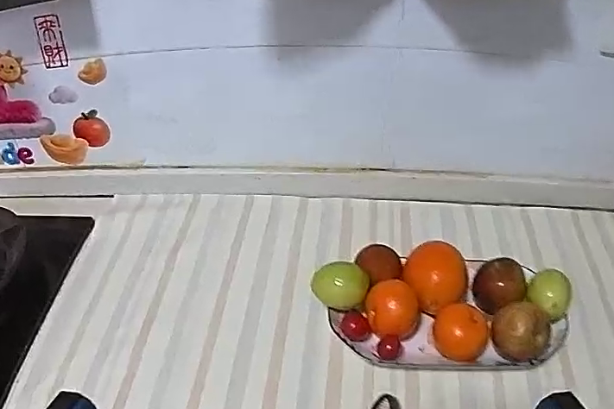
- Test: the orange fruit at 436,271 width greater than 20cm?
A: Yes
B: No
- B: No
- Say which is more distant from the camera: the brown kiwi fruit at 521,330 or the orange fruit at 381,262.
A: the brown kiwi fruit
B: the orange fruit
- B: the orange fruit
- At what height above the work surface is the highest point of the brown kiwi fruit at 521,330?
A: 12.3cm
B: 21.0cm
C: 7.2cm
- C: 7.2cm
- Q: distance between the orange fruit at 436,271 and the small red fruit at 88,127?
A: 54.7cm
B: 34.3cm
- A: 54.7cm
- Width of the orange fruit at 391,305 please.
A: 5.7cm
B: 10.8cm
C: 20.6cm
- A: 5.7cm
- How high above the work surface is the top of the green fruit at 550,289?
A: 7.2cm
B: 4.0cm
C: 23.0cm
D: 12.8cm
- A: 7.2cm
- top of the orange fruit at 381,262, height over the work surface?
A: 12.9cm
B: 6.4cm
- B: 6.4cm
